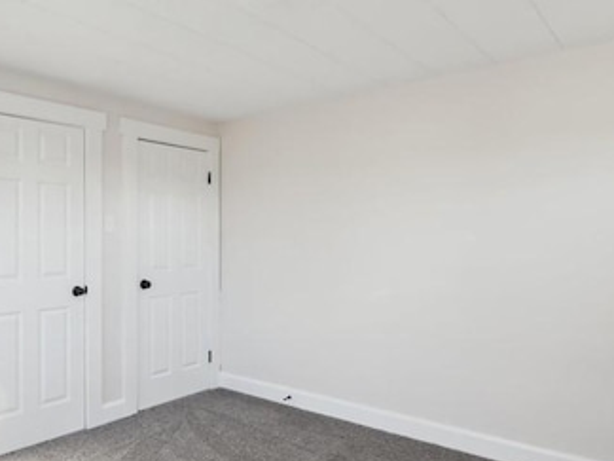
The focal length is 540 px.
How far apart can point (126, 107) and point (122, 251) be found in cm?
106

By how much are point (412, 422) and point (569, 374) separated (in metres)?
0.99

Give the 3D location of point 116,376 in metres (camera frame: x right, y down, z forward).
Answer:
(-1.39, 1.06, 3.73)

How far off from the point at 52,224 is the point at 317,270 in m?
1.96

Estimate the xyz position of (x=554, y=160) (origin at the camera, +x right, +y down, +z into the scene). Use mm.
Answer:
(1329, -388, 3350)

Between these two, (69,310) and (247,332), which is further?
(247,332)

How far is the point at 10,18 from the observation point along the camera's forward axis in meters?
2.34

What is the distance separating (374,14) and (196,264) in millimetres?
2565

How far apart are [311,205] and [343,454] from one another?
5.81 feet

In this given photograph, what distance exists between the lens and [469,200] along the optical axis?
361 centimetres

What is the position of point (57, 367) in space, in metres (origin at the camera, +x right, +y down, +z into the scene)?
(-1.63, 0.90, 3.30)

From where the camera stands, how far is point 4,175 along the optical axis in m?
2.99

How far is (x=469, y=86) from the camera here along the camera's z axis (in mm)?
3594

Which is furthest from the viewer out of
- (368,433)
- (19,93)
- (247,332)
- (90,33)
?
(247,332)

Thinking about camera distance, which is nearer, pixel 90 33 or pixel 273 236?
pixel 90 33

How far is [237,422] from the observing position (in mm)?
3827

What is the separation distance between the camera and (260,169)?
4.48m

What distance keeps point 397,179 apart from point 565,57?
3.72ft

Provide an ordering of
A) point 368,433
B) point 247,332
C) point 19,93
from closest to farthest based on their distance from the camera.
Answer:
point 19,93, point 368,433, point 247,332

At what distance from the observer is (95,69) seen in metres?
3.12

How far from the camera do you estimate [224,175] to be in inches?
185

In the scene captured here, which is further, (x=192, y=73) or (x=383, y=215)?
(x=383, y=215)

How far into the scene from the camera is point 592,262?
128 inches
